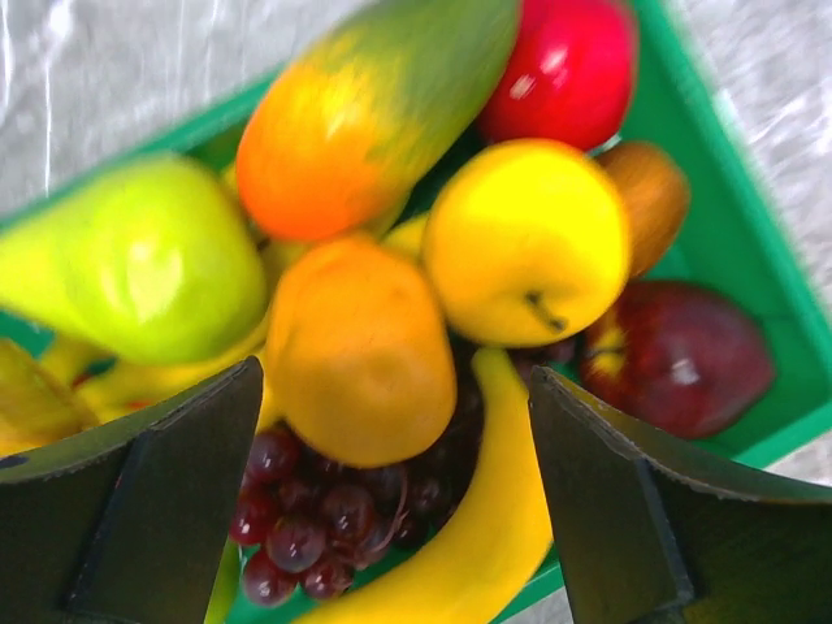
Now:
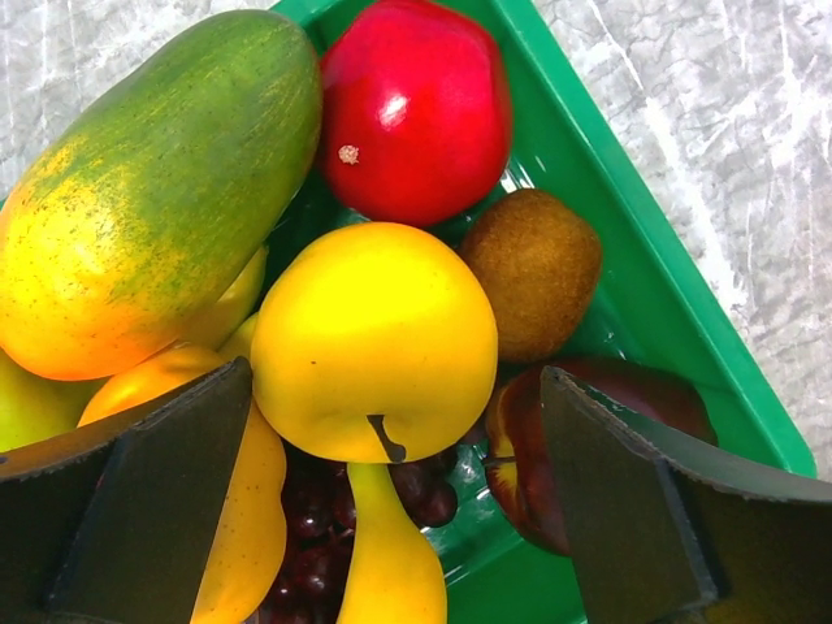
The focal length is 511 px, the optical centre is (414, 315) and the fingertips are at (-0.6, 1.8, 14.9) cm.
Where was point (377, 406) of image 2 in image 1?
[540, 283]
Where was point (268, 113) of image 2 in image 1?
[493, 34]
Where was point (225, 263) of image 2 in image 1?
[436, 150]
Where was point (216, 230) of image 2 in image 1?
[441, 121]
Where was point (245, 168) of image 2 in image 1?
[470, 73]
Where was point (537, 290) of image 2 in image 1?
[641, 219]
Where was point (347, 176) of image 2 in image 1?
[511, 110]
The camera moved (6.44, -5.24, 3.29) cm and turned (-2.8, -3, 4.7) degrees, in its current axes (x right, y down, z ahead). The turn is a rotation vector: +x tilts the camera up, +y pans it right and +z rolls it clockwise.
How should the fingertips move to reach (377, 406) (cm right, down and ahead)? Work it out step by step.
In image 1: (540, 283)
Lens distortion: small
With the camera's turn undone = (540, 283) rotated by (2.8, 3, -4.7) degrees = (565, 246)
Disparity in x = 565 - 377 = 188 px
Pixels from centre = 565 - 414 = 151 px
Depth = (focal length * move right - pixels from centre * move ahead) / disparity = (511 * 6.44 - 151 * 3.29) / 188 = (3290.84 - 496.79) / 188 = 2794.05 / 188 = 14.9 cm
Right of the camera = (x - centre x) * depth / focal length = (377 - 414) * 14.9 / 511 = -1.1 cm
Down from the camera = (y - centre y) * depth / focal length = (406 - 315) * 14.9 / 511 = 2.7 cm
From the fingertips = (right, down, depth) - fingertips = (-1.1, 2.7, 14.9) - (-0.6, 1.8, 14.9) = (-0.5, 0.9, 0.0) cm
Between the fingers? yes
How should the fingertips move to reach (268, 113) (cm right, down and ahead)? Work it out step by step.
In image 1: (493, 34)
Lens distortion: small
With the camera's turn undone = (493, 34) rotated by (2.8, 3, -4.7) degrees = (498, -9)
Disparity in x = 498 - 268 = 230 px
Pixels from centre = 498 - 414 = 84 px
Depth = (focal length * move right - pixels from centre * move ahead) / disparity = (511 * 6.44 - 84 * 3.29) / 230 = (3290.84 - 276.36) / 230 = 3014.48 / 230 = 13.1 cm
Right of the camera = (x - centre x) * depth / focal length = (268 - 414) * 13.1 / 511 = -3.7 cm
Down from the camera = (y - centre y) * depth / focal length = (113 - 315) * 13.1 / 511 = -5.2 cm
From the fingertips = (right, down, depth) - fingertips = (-3.7, -5.2, 13.1) - (-0.6, 1.8, 14.9) = (-3.1, -7.0, -1.8) cm
Between the fingers? no
